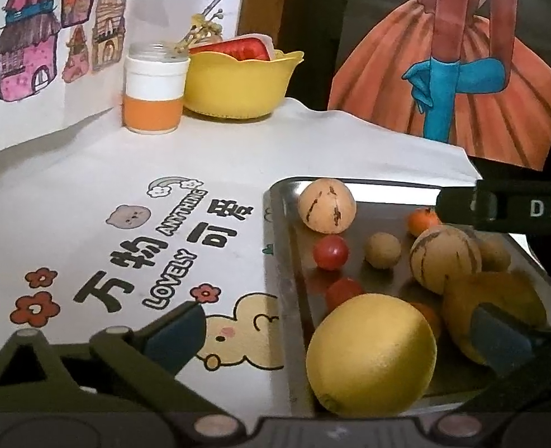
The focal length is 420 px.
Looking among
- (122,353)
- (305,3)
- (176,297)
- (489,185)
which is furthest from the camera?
(305,3)

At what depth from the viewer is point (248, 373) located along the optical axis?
0.637 feet

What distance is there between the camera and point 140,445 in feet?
0.182

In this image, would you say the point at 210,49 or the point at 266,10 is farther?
the point at 266,10

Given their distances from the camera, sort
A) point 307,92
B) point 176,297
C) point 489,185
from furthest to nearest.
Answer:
point 307,92 > point 176,297 > point 489,185

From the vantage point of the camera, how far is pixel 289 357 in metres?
0.191

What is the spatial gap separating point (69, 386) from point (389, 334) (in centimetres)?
12.6

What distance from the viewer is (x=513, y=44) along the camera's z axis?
78.7cm

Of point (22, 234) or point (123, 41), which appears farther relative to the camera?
point (123, 41)

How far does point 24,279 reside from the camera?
0.226m

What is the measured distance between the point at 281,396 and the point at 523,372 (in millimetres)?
133

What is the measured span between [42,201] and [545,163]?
1.086 m

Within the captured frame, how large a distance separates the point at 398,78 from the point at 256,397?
0.859 m

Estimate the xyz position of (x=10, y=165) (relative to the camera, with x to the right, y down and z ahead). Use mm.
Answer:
(-245, -49, 319)

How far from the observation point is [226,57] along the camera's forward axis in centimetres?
49.2

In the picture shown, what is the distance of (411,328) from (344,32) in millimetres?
838

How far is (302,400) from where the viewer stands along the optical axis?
168 millimetres

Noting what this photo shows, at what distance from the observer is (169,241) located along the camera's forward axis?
292mm

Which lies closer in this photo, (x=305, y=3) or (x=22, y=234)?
(x=22, y=234)

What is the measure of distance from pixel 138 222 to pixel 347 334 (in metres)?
0.205

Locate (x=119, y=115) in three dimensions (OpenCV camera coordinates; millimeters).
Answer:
(-205, -136, 498)

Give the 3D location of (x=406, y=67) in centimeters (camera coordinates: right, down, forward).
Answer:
(29.1, -35.7, 86.2)

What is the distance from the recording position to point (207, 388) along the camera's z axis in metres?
0.182
